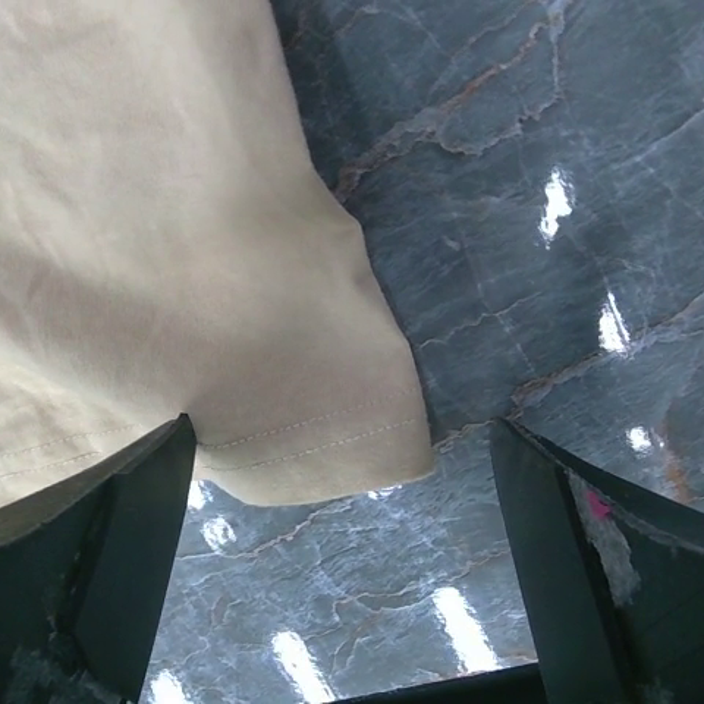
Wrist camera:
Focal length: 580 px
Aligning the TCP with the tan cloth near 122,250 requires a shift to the left.
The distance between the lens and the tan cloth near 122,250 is 6.1 inches.
